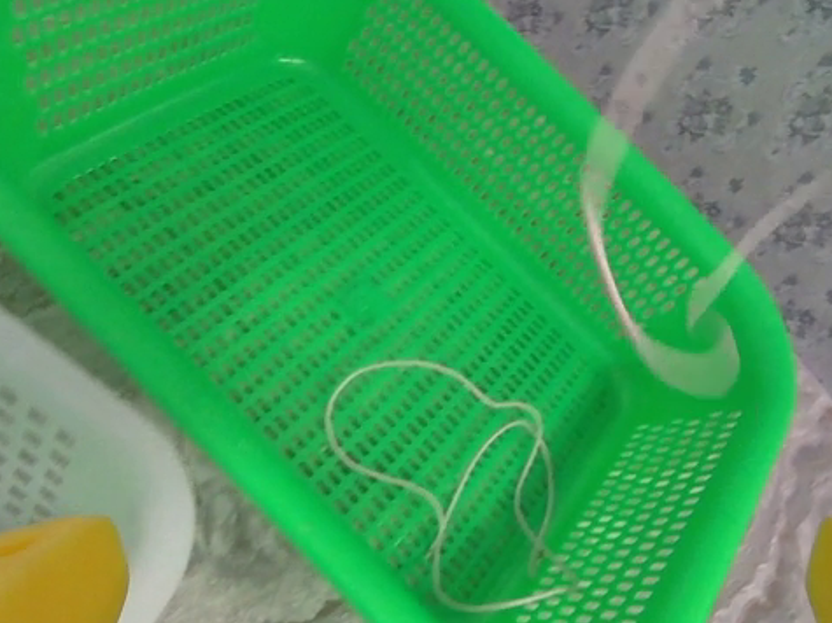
Query: Horizontal direction for moving the green basket @ (261,140) to the white basket @ (4,436)? (left/right)
[A] right
[B] left
Result: B
Query: When the white basket @ (4,436) is moved to the green basket @ (261,140), is the motion up or down in the image?
[A] up
[B] down
Result: A
